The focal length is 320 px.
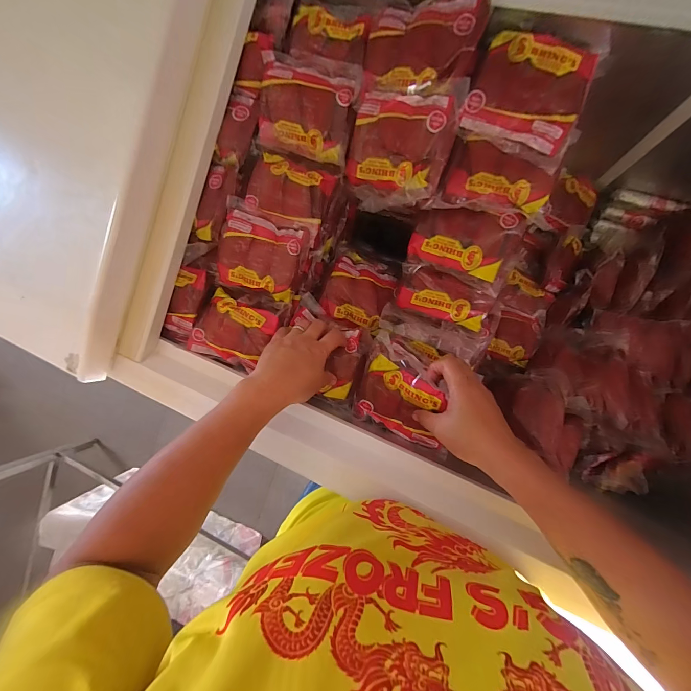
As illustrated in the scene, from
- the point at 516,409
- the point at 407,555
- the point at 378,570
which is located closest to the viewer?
the point at 378,570

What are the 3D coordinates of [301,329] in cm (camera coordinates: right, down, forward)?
(-5.6, -2.1, 40.8)

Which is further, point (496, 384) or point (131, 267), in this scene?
point (496, 384)

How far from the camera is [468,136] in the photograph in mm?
393

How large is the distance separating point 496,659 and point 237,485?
5.449 feet

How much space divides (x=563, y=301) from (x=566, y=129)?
11.10 inches

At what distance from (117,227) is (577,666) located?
0.549 m

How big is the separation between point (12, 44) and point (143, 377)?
2.860ft

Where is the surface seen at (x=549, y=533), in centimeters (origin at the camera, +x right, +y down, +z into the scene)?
(18.7, 17.2, 29.3)

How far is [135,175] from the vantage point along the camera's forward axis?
38.2cm

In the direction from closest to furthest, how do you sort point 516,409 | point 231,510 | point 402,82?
1. point 402,82
2. point 516,409
3. point 231,510

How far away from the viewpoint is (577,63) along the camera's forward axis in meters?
0.351

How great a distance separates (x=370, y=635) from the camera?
0.162 metres

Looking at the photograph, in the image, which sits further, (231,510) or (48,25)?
(231,510)

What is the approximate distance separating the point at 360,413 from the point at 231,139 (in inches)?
16.29

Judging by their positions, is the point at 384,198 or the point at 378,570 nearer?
the point at 378,570

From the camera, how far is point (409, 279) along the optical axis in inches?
17.98

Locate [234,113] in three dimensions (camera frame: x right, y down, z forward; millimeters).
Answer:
(-148, -311, 427)

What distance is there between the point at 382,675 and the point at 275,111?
21.68 inches

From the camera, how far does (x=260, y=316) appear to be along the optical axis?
17.48 inches

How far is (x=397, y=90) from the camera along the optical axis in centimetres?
37.8

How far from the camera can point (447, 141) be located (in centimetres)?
38.2

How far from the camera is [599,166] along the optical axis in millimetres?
531
